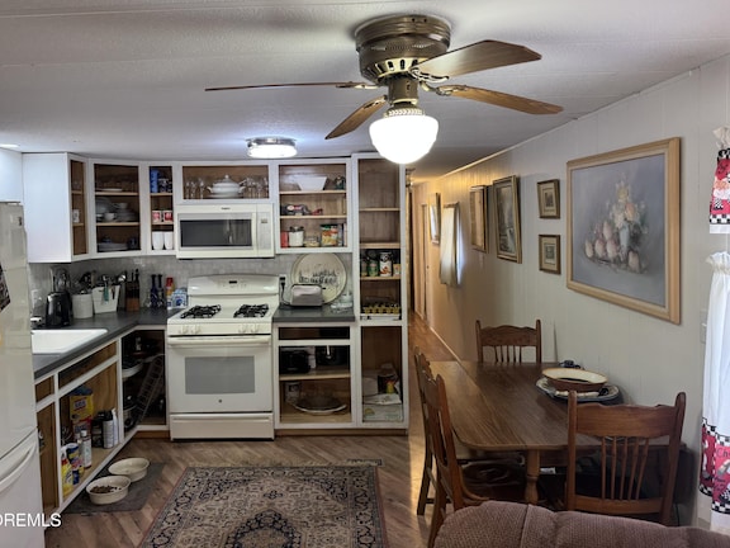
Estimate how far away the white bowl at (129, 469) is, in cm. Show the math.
Opposite edges: (108, 469), (147, 469)
Real size ≈ 25.6 cm
Size in pixels = 147 - 108 = 39 px
Focal length ≈ 550 px
Distance = focal length × real size / size in pixels = 550 × 25.6 / 39 = 361.0 cm
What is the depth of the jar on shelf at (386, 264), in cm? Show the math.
Opposite edges: (385, 251), (385, 277)
Real size ≈ 19.7 cm
Size in pixels = 277 - 251 = 26 px
Distance = focal length × real size / size in pixels = 550 × 19.7 / 26 = 416.7 cm
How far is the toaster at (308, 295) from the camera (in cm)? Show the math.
Opposite edges: (290, 295), (323, 295)
Real size ≈ 25.7 cm
Size in pixels = 323 - 290 = 33 px
Distance = focal length × real size / size in pixels = 550 × 25.7 / 33 = 428.3 cm
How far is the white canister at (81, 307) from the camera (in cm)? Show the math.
Opposite edges: (82, 292), (82, 319)
Real size ≈ 20.7 cm
Size in pixels = 319 - 292 = 27 px
Distance = focal length × real size / size in pixels = 550 × 20.7 / 27 = 421.7 cm
